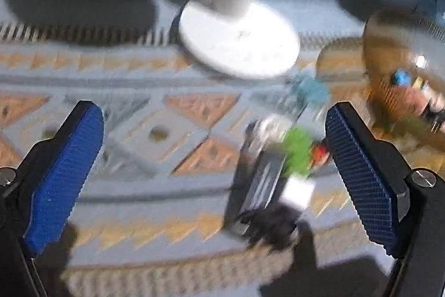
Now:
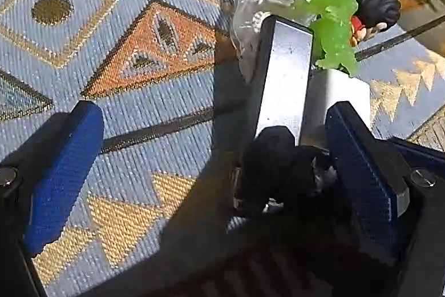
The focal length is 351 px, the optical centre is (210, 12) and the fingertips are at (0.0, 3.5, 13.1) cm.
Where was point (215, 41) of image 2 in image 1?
[238, 158]
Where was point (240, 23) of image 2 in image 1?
[251, 151]
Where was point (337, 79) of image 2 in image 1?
[292, 183]
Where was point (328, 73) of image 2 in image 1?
[288, 178]
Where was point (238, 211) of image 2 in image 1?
[236, 233]
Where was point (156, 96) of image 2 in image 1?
[205, 178]
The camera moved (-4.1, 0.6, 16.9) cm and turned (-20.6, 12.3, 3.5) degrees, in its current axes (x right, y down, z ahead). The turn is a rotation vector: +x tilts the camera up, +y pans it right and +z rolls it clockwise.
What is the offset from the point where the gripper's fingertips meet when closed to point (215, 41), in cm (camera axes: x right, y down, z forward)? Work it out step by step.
In image 1: (238, 158)
Lens distortion: too large to triangulate
Depth by eye ≈ 16.6 cm
Right of the camera = (x - centre x) * depth / focal length = (215 - 210) * 16.6 / 351 = 0.2 cm
Down from the camera = (y - centre y) * depth / focal length = (41 - 12) * 16.6 / 351 = 1.4 cm
Offset = (right, down, depth) - fingertips = (0.2, 1.4, 16.6) - (0.0, 3.5, 13.1) = (0.2, -2.1, 3.5) cm
Between the fingers? no
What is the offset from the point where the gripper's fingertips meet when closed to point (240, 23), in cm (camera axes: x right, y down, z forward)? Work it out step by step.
In image 1: (251, 151)
Lens distortion: too large to triangulate
Depth by eye ≈ 16.5 cm
Right of the camera = (x - centre x) * depth / focal length = (240 - 210) * 16.5 / 351 = 1.4 cm
Down from the camera = (y - centre y) * depth / focal length = (23 - 12) * 16.5 / 351 = 0.5 cm
Offset = (right, down, depth) - fingertips = (1.4, 0.5, 16.5) - (0.0, 3.5, 13.1) = (1.4, -3.0, 3.4) cm
Between the fingers? no
